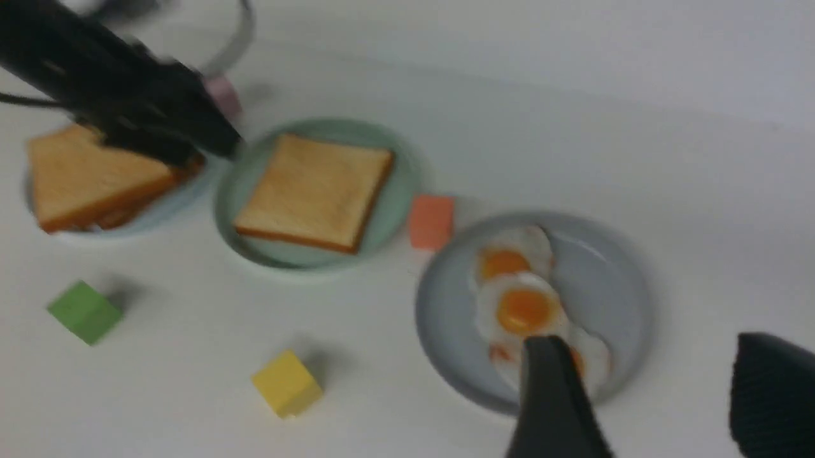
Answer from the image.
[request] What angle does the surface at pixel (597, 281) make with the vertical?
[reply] 86°
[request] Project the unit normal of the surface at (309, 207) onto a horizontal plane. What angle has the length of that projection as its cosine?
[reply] 84°
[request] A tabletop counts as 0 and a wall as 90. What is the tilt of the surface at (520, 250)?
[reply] 6°
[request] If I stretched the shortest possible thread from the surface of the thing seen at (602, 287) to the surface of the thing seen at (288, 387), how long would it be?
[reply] 8.4 cm
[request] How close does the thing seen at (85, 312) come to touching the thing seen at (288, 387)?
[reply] 14.9 cm
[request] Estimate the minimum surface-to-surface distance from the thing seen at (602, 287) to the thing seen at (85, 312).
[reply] 24.8 cm
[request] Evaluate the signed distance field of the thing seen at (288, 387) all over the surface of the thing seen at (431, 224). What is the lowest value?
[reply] 14.0 cm
